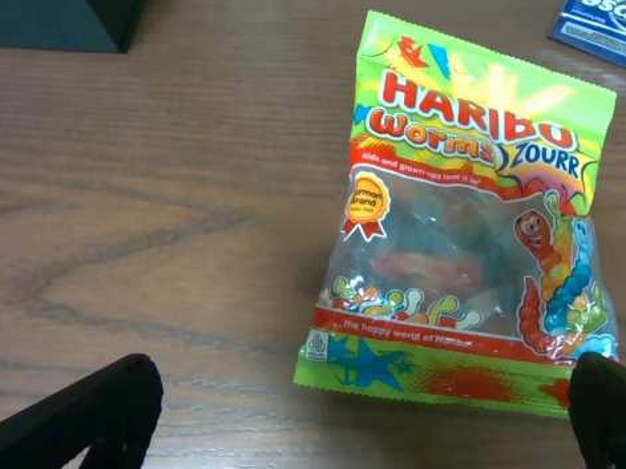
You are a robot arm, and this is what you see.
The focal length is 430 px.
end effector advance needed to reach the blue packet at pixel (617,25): 20.8cm
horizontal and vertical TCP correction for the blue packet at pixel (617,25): 15.2cm right, 7.5cm up
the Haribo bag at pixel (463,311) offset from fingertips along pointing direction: 7.6cm
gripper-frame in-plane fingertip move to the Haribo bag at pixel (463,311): 4.3cm right, 3.4cm down
